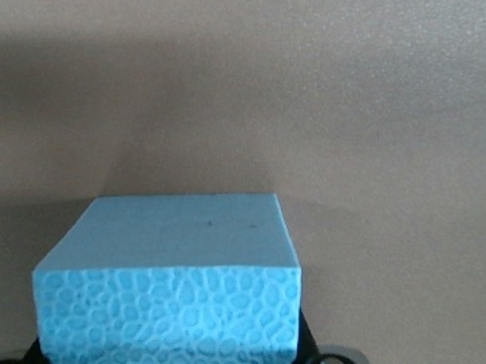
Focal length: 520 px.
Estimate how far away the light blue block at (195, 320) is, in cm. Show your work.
Physical size ≈ 5.6 cm
Opposite edges: (39, 320), (297, 320)
Size in the image = 297 - 39 = 258 px
Distance from the camera = focal length · physical size / size in the image = 520 · 5.6 / 258 = 11.3 cm
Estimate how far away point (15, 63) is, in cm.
16.5
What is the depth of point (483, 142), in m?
0.162
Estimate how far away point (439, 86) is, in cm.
16.0
